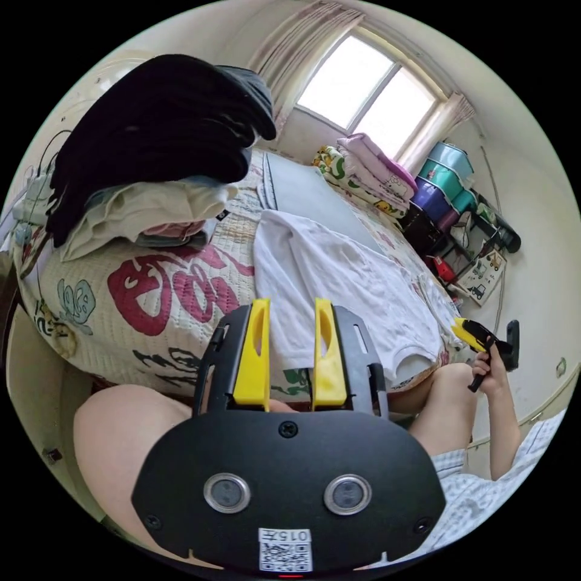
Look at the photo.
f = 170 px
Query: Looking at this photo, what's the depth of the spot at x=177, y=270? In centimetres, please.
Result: Around 19.2 centimetres.
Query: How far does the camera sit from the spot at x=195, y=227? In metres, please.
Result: About 0.200 metres from the camera.
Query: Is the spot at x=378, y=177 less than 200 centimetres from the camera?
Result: yes
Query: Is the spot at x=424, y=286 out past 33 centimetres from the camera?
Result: yes
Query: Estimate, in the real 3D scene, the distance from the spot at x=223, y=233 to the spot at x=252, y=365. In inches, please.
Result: Straight line: 11.8 inches.
